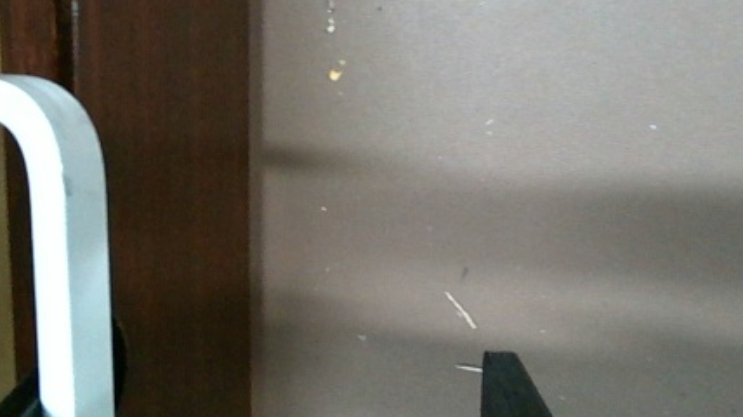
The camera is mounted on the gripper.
pointing at the white bar handle at (x=51, y=127): required horizontal and vertical move
(Unit: mm)
Answer: left 40, up 63
What distance is the white bar handle at (x=51, y=127) from the camera at, in mm? Leave out the unit.
Answer: 122
